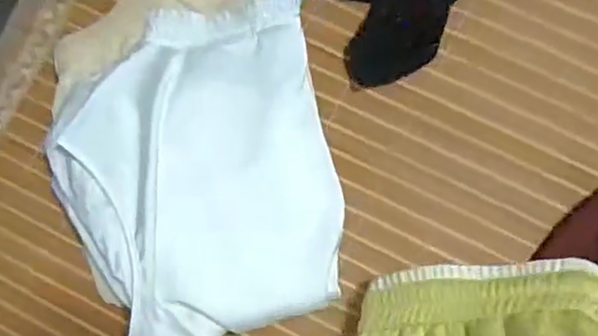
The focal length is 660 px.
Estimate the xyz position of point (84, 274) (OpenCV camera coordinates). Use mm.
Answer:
(-199, 98, 589)

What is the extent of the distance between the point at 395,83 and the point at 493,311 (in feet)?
0.768

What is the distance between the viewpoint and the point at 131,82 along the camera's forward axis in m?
0.552

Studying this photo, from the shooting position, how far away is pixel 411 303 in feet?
1.679

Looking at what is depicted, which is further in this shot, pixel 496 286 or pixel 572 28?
pixel 572 28

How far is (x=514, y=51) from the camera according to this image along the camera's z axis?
62.4 centimetres

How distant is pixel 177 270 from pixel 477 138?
290 mm

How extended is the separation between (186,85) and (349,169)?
0.162 meters

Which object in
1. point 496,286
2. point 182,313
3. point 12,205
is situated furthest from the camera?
point 12,205

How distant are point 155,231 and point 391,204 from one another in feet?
0.692

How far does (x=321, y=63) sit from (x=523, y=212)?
0.724ft

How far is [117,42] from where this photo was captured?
23.77 inches

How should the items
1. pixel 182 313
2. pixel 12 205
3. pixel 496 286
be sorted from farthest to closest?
pixel 12 205 → pixel 182 313 → pixel 496 286

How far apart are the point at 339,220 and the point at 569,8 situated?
28.4 cm

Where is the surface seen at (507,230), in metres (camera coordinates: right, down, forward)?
(0.180, 0.056, 0.599)

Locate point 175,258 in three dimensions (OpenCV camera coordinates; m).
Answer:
(-0.103, 0.075, 0.535)

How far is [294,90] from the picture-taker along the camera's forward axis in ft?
1.871

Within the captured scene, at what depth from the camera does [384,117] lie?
60.5 centimetres

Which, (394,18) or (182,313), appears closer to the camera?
(182,313)

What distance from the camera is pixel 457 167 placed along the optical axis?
60.6cm

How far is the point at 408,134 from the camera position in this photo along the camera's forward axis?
60.5 cm

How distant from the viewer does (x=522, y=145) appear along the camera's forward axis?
61.2 cm

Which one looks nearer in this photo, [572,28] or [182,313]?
[182,313]
